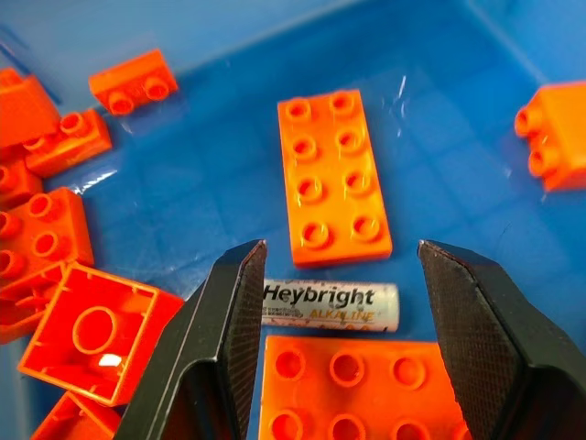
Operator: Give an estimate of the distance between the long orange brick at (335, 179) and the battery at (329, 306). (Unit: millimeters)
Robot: About 44 millimeters apart.
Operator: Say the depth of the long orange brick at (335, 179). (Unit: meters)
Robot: I'd estimate 0.127 meters.
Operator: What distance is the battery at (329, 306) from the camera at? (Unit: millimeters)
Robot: Around 111 millimeters.
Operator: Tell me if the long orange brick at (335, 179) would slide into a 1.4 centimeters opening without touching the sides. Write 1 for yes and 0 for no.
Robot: 0
